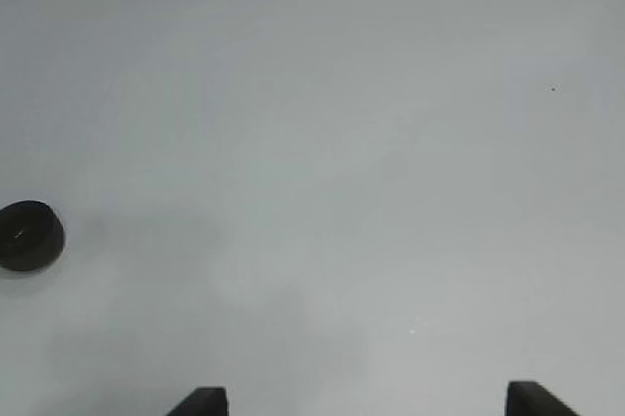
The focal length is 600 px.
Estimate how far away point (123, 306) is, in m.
0.39
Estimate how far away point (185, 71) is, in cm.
51.1
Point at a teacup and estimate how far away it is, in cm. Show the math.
Pixel: (21, 234)
Edges: (6, 206), (39, 270)
Span in pixels = sqrt((39 - 6)^2 + (270 - 206)^2) = 72 px
Real span ≈ 4.8 cm
Distance from the camera = focal length * real span / span in pixels = 600 * 4.8 / 72 = 40.0 cm
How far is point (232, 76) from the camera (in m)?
0.51
